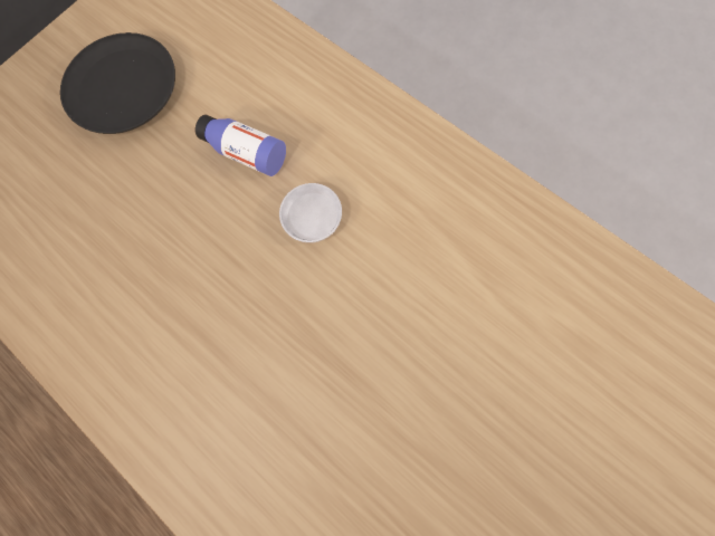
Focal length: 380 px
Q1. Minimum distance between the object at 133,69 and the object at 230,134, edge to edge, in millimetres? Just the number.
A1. 67

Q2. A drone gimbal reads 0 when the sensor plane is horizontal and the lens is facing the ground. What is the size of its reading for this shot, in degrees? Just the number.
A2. 14

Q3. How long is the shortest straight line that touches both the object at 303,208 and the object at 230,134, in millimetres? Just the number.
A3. 33

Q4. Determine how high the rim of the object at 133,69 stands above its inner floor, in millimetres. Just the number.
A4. 12

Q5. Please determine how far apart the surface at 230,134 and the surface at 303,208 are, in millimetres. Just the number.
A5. 115

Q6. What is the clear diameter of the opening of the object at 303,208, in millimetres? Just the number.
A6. 67

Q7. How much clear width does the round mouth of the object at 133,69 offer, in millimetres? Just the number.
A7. 146

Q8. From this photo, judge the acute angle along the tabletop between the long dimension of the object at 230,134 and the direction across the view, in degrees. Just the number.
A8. 26

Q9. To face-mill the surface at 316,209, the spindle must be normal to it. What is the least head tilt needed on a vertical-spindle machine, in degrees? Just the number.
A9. 0

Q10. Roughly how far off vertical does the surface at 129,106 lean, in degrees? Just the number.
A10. 90

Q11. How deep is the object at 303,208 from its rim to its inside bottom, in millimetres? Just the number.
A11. 13

